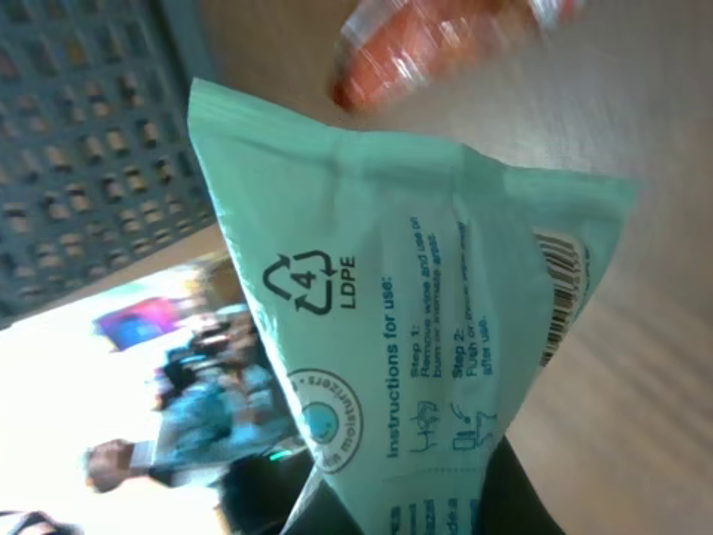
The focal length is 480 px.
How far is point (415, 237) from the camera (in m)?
0.072
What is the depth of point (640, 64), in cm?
10.9
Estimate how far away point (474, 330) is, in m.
0.074
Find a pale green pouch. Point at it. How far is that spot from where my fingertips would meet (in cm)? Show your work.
Where the fingertips would meet: at (423, 443), depth ≈ 9.5 cm
Pale green pouch: at (421, 253), depth ≈ 7.2 cm
Forward = object depth - fingertip depth = 7.2 - 9.5 = -2.3 cm
Right of the fingertips ≈ 0.0 cm
Down from the fingertips ≈ -3.7 cm
Distance = √(forward² + right² + down²) = √((-2.3)² + 0.0² + (-3.7)²) = 4.4 cm
